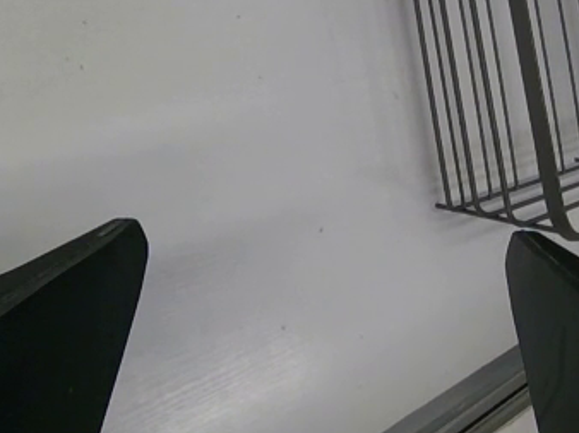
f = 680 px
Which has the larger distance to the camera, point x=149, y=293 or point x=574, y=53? Point x=574, y=53
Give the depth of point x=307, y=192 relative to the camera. 38.0 cm
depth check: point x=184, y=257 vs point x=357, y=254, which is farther Point x=357, y=254
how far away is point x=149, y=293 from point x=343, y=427 14.5 cm
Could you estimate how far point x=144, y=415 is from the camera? 32.6 cm
